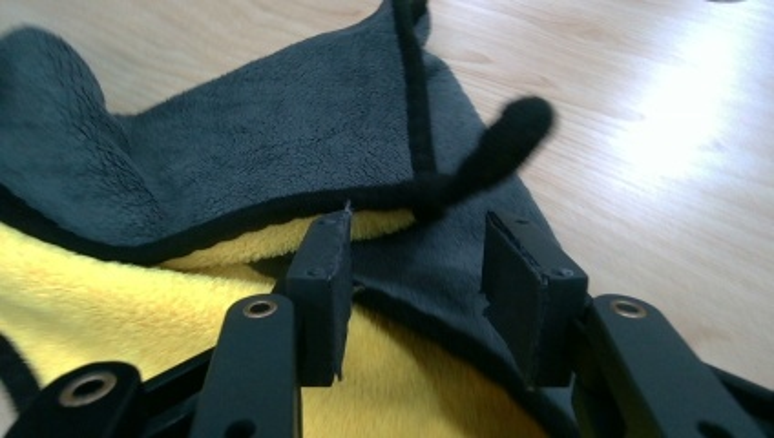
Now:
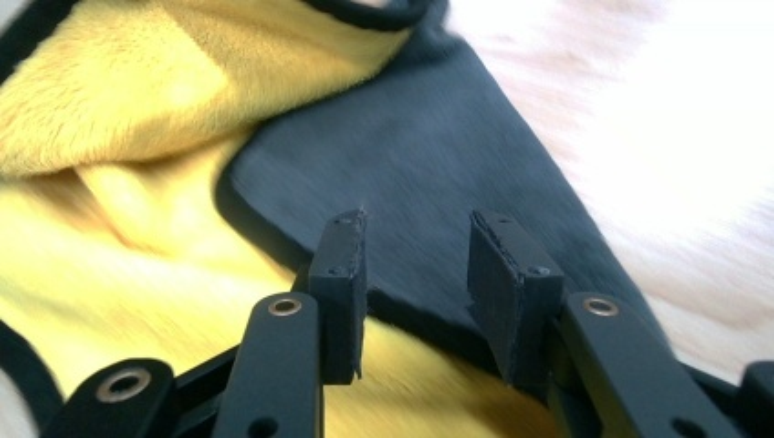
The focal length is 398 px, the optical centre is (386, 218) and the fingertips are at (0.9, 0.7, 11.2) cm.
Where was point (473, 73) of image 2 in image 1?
[449, 94]
